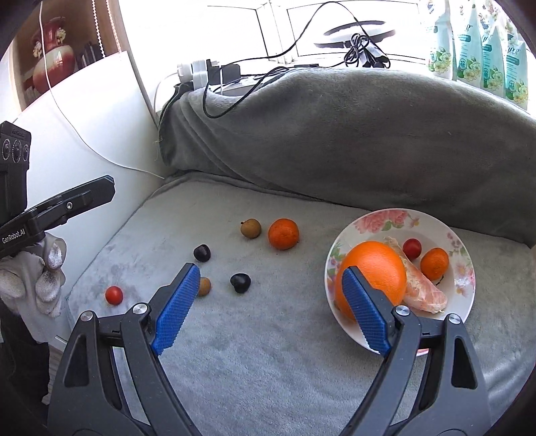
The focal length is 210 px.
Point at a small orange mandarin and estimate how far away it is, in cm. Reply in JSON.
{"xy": [283, 233], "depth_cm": 25.2}
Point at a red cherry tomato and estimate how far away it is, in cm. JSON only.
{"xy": [114, 295], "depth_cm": 23.7}
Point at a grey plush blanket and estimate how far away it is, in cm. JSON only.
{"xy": [268, 351], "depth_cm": 17.3}
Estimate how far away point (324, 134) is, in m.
0.23
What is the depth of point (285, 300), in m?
0.21
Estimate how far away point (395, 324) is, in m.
0.06
